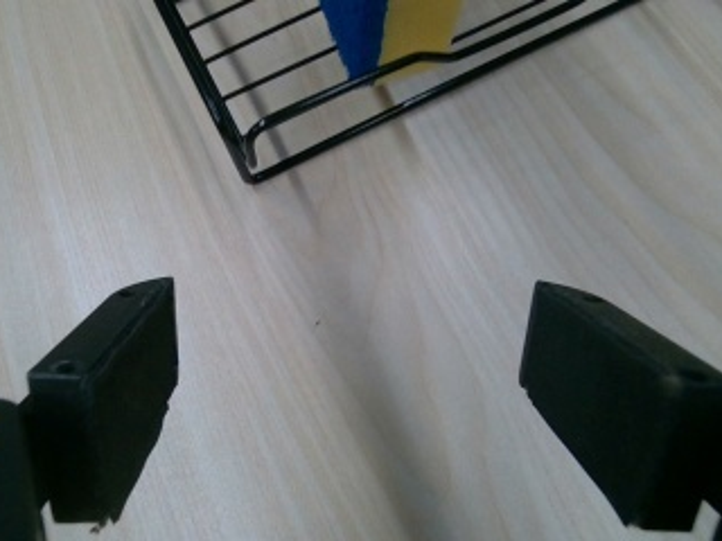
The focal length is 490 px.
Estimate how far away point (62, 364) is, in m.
0.067
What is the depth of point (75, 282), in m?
0.198
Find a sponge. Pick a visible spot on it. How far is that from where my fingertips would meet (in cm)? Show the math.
Where the fingertips would meet: at (340, 298), depth ≈ 11.2 cm
Sponge: at (384, 28), depth ≈ 14.9 cm
Ahead = object depth - fingertip depth = 14.9 - 11.2 = 3.7 cm
Right of the fingertips ≈ 1.7 cm
Down from the fingertips ≈ -8.0 cm
Straight-line distance = sqrt(ahead^2 + right^2 + down^2) = sqrt(3.7^2 + 1.7^2 + (-8.0)^2) = 9.0 cm
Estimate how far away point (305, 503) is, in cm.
16.7
